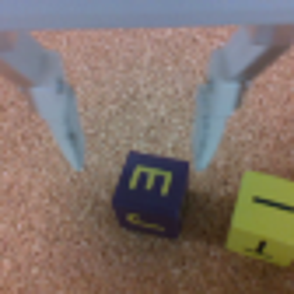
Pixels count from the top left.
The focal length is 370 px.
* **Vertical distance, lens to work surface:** 20.9 cm
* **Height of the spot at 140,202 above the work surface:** 3.4 cm
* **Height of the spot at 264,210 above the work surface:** 3.6 cm
